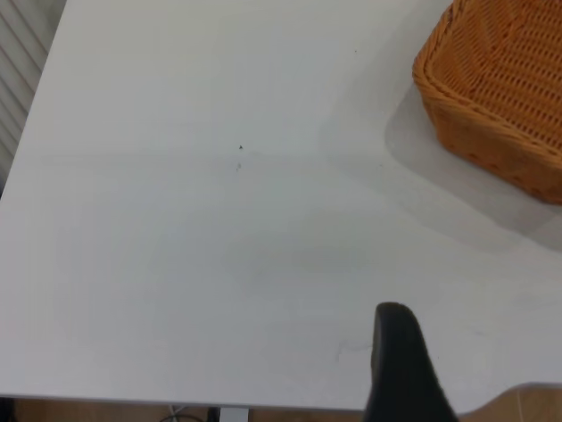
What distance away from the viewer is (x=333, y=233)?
0.463 meters

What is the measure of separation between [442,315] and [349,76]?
0.252m

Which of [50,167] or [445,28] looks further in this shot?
[50,167]

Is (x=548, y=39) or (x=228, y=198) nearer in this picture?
(x=228, y=198)

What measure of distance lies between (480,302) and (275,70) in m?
0.295

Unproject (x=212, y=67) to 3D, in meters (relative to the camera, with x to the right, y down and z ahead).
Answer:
(-0.069, -0.145, 0.557)

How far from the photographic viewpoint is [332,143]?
1.662 feet

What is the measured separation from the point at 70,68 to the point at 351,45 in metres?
0.287

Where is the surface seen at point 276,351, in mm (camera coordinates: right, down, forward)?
(-4, 108, 418)

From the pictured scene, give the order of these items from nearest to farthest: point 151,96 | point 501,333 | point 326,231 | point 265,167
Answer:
point 501,333 → point 326,231 → point 265,167 → point 151,96

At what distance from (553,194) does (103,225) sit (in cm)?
37.5

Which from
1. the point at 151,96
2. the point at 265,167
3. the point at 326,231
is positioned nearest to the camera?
the point at 326,231

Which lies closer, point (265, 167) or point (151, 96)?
point (265, 167)

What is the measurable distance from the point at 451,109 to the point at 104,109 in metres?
0.327

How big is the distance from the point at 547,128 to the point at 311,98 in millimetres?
213

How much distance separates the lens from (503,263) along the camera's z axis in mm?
441

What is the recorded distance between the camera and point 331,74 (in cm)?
54.5

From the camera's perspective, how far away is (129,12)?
23.50 inches

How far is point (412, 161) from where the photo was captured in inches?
19.41

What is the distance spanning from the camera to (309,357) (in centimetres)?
41.4

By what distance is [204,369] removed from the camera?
415mm

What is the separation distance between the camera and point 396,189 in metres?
0.480

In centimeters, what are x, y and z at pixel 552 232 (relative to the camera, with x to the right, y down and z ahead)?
(22.4, 1.8, 45.2)
